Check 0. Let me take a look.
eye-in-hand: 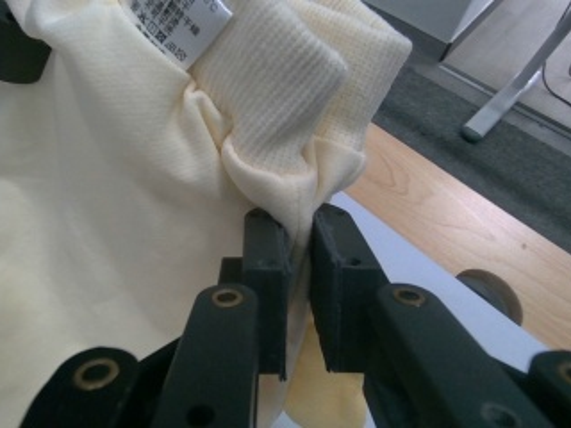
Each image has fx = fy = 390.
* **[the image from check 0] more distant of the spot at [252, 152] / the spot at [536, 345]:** the spot at [536, 345]
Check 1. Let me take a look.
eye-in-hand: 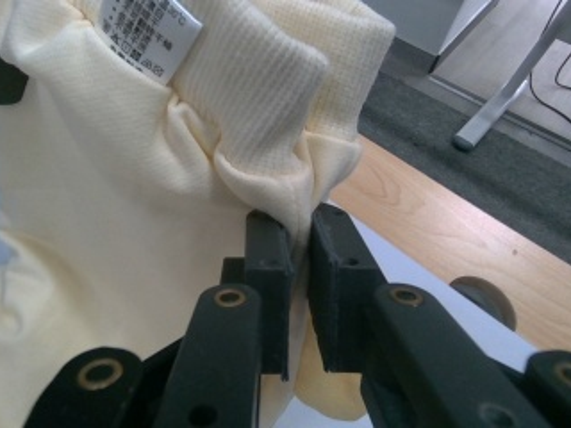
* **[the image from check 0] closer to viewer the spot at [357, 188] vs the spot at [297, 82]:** the spot at [297, 82]
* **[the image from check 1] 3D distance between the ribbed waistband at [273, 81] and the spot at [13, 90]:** 3 inches
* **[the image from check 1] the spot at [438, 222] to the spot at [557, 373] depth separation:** 10 inches
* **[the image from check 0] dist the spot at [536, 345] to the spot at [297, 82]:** 10 inches
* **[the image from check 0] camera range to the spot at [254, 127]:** 4 inches
